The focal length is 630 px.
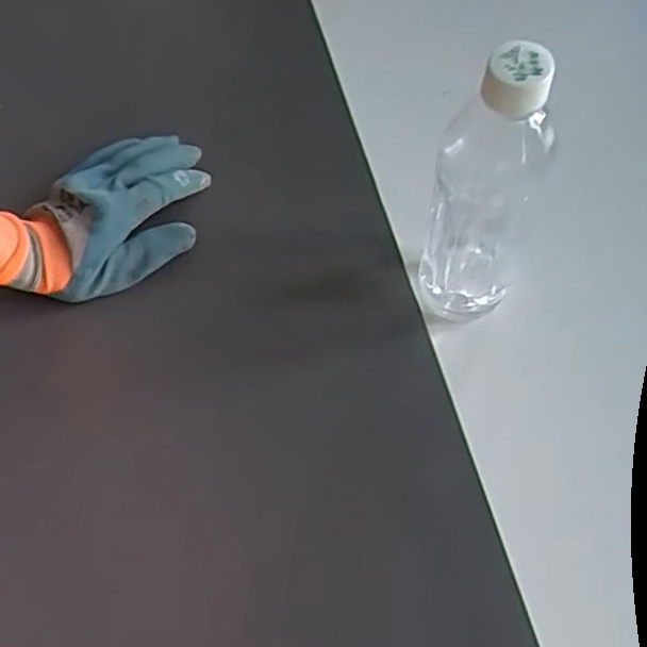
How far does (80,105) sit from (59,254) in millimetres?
848

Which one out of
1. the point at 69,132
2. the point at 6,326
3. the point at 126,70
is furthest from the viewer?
the point at 69,132

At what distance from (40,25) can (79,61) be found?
76mm

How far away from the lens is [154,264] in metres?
0.476

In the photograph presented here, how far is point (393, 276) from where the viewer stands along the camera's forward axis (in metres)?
0.476

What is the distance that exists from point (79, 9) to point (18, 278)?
0.776m

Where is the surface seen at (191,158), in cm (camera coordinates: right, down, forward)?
(-11.0, -13.7, 52.3)

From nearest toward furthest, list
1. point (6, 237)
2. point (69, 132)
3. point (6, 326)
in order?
point (6, 237), point (6, 326), point (69, 132)

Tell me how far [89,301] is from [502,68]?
1.094ft

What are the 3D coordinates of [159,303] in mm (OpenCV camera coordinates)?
(-125, -15, 478)

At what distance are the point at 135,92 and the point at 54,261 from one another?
0.785m

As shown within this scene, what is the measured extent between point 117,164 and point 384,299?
0.772ft

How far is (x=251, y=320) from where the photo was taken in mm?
470

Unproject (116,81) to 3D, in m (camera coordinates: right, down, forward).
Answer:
(-0.366, -0.428, 1.114)

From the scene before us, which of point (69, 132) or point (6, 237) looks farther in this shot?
point (69, 132)

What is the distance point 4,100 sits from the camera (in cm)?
118.7

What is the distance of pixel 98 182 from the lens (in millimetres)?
492

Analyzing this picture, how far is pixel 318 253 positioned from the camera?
485 millimetres

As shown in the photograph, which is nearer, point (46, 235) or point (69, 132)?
point (46, 235)

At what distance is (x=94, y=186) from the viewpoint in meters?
0.483

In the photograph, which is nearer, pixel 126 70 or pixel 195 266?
pixel 195 266

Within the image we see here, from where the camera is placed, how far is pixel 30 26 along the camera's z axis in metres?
1.051

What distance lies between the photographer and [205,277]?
19.10 inches
